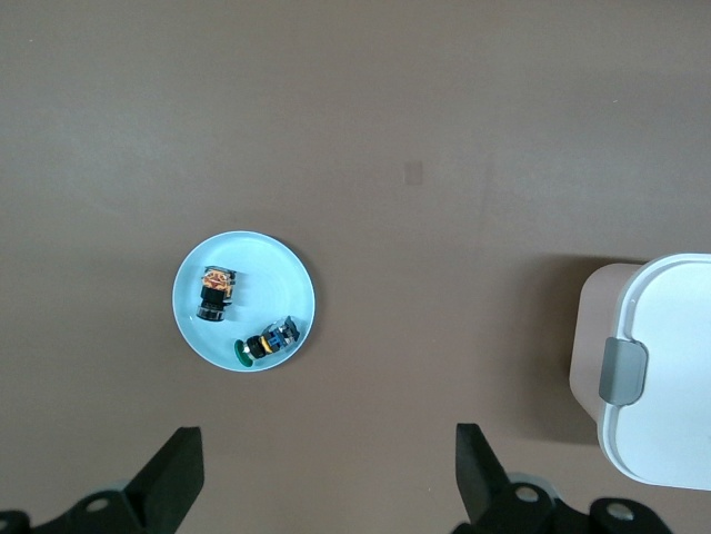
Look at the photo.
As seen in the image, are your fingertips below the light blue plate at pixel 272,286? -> Yes.
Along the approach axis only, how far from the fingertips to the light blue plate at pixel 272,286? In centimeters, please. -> 40.6 cm.
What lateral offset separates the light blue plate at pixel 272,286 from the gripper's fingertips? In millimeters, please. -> 104 mm left.
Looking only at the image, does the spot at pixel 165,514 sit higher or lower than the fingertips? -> Lower.
